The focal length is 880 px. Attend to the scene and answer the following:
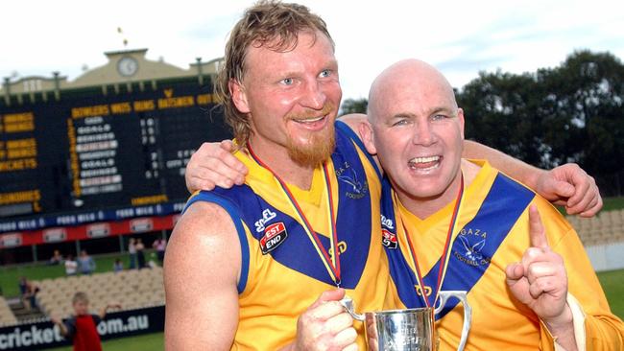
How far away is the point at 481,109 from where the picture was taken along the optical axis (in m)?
43.0

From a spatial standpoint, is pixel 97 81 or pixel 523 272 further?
pixel 97 81

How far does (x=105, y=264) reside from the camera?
3089 centimetres

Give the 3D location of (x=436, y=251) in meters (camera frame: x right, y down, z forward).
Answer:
(0.51, 0.31, 3.64)

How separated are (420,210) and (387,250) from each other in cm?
22

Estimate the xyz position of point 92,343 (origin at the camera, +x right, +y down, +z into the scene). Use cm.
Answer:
(-255, 196, 1027)

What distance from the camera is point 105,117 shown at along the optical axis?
23000mm

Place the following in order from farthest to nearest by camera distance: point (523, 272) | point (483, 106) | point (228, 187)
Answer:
point (483, 106) → point (228, 187) → point (523, 272)

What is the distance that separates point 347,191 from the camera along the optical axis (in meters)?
3.73

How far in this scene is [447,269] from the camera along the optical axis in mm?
3570

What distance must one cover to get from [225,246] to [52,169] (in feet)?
68.8

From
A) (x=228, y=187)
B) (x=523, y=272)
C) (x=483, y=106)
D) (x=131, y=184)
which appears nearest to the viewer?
(x=523, y=272)

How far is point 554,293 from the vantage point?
285 centimetres

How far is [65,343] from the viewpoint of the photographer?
16.9 m

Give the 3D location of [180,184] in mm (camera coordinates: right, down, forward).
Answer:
(-3459, 241, 23328)

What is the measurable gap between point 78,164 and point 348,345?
21469mm

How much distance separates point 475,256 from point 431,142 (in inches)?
19.5

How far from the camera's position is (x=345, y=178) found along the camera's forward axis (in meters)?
3.79

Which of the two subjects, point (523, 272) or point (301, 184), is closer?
point (523, 272)

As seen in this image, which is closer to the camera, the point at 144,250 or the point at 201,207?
the point at 201,207

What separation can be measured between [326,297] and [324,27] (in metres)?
1.39

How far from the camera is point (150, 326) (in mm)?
17281

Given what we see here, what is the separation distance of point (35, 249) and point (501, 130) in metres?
23.0
